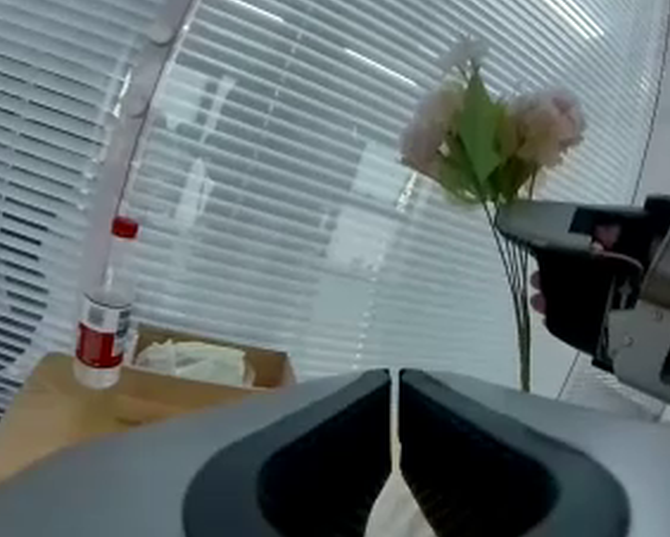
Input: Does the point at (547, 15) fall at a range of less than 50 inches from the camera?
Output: Yes
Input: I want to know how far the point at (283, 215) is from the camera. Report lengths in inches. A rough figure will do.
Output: 21 inches
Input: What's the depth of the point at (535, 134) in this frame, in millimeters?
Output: 203 millimeters
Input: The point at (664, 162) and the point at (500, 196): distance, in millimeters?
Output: 925 millimeters
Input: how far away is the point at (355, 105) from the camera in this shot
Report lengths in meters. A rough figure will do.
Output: 0.50 meters
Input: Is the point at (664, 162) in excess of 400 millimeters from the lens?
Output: Yes
